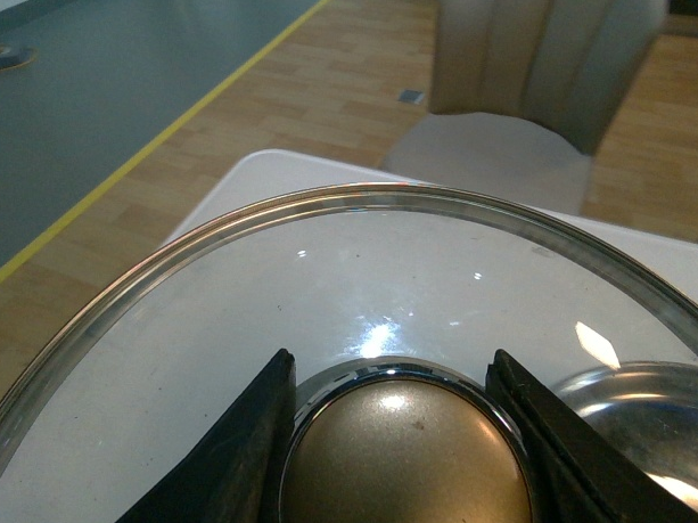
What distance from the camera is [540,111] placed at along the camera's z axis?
46.80 inches

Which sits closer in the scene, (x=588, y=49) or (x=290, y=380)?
(x=290, y=380)

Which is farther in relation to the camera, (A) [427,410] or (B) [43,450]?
(B) [43,450]

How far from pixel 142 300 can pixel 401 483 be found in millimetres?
125

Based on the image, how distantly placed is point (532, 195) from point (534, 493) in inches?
40.45

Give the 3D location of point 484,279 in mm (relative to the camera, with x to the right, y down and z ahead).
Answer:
(53, 7, 179)

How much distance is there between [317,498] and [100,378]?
11.3cm

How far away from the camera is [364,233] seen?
186 mm

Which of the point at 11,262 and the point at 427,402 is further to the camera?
the point at 11,262

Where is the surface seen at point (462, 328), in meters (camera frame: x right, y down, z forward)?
(0.045, 0.026, 0.177)

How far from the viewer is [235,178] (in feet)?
2.04

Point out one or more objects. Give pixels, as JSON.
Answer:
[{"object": "glass lid", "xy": [212, 319]}]

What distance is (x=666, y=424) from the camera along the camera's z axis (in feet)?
0.46

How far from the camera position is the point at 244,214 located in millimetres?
181

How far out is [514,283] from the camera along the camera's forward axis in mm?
175

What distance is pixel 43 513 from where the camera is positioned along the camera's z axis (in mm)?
132

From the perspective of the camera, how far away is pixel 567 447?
0.07 m

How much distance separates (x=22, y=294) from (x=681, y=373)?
1.80 meters
